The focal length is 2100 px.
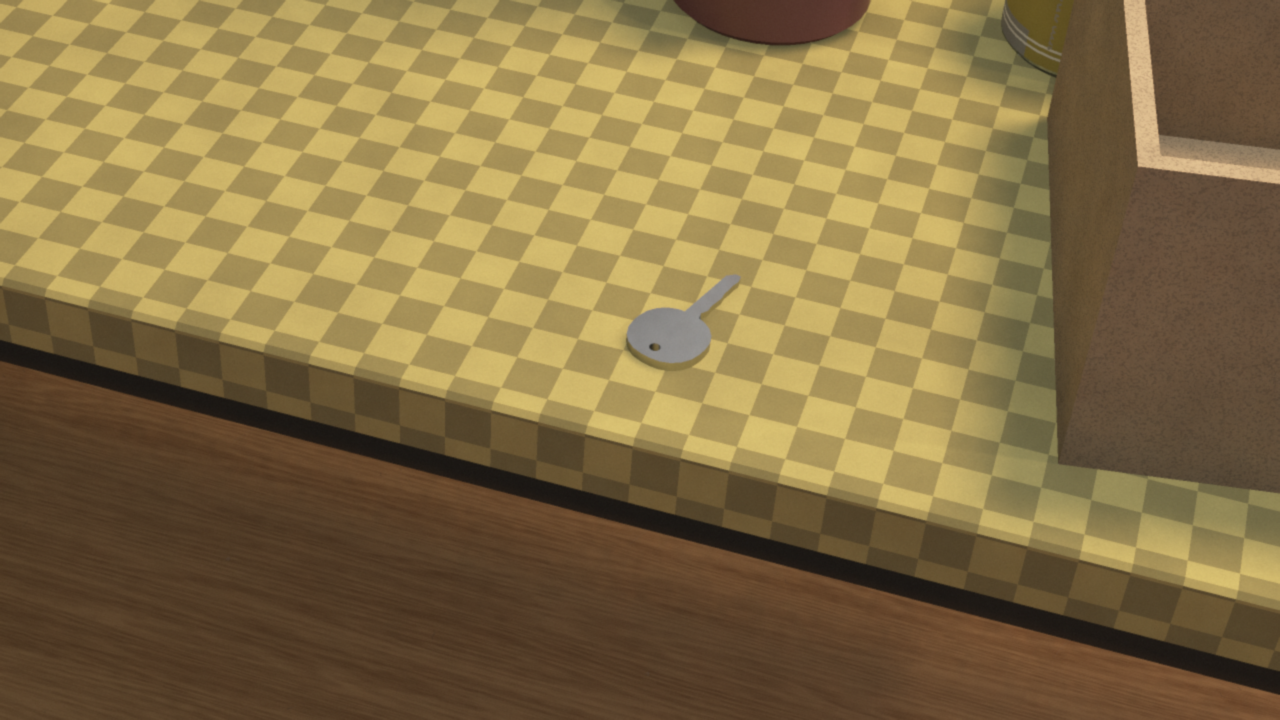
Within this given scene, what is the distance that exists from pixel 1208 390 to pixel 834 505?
0.122 meters

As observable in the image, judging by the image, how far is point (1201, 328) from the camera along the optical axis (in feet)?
2.106

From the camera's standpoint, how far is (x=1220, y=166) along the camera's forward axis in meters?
0.609

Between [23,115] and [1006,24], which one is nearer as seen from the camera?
[23,115]

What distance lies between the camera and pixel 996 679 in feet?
5.426

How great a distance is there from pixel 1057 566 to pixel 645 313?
0.541 feet

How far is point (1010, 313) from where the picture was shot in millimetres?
742

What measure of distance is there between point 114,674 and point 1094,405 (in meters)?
1.106

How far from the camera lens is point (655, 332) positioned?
0.717m

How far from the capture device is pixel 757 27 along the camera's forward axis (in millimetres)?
853

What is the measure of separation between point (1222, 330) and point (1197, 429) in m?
0.041

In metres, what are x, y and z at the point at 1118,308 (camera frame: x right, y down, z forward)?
(0.146, -0.016, 0.641)

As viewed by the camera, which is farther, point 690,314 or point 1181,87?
point 1181,87

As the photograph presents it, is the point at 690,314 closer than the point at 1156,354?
No

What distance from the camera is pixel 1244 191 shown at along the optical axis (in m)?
0.608

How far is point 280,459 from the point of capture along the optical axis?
178.8 centimetres

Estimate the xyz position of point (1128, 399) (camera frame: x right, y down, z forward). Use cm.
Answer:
(15.4, 1.2, 66.4)

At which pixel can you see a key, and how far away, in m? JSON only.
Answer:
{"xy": [677, 331], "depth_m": 0.718}
